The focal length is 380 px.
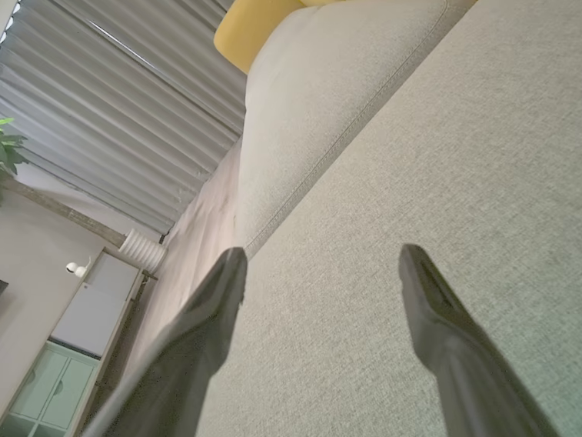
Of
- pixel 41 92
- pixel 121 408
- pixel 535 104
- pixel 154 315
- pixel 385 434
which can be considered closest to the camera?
pixel 121 408

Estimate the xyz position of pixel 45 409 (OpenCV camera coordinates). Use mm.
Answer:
(-1245, 972, 1951)

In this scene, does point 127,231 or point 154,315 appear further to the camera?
point 127,231

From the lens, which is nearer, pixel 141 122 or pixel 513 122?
pixel 513 122

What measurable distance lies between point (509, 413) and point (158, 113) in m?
3.957

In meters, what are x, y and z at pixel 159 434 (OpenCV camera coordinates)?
(-0.021, 0.034, 0.060)

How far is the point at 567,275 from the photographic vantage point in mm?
140

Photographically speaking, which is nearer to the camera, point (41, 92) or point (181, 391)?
point (181, 391)

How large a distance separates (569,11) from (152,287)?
10.765 feet

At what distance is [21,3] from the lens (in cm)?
318.8

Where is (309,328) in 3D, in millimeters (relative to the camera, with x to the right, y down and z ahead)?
(13, 75, 257)

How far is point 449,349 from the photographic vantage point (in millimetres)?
71

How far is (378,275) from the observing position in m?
0.228

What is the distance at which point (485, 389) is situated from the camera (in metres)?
0.061

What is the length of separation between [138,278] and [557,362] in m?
3.226

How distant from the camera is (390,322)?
0.657 ft

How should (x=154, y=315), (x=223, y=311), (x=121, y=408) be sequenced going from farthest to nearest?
(x=154, y=315), (x=223, y=311), (x=121, y=408)

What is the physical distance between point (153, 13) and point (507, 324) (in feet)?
12.455

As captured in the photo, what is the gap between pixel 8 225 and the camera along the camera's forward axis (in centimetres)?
304.4

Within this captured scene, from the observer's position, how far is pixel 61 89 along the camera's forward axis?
11.533 feet

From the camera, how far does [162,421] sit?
62mm

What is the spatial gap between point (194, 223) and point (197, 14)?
1778 millimetres

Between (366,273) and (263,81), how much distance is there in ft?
4.324
